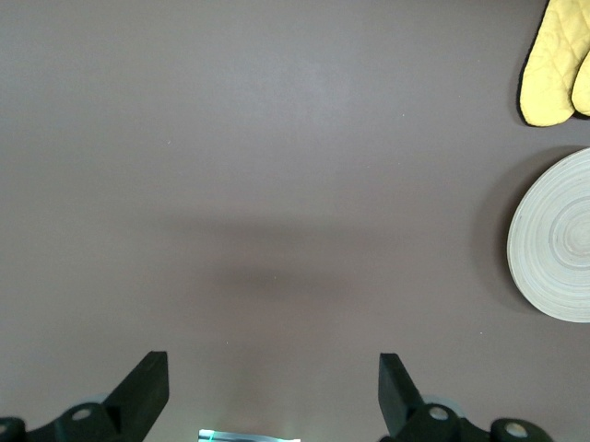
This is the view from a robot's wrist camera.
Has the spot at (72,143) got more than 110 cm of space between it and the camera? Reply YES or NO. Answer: NO
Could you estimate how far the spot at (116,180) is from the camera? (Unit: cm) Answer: ~57.8 cm
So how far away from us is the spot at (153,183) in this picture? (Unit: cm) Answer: ~57.9 cm
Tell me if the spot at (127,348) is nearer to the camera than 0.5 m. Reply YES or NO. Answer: NO
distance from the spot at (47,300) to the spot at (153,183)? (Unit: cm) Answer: ~29.0 cm
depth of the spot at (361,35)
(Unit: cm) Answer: ~53.4 cm
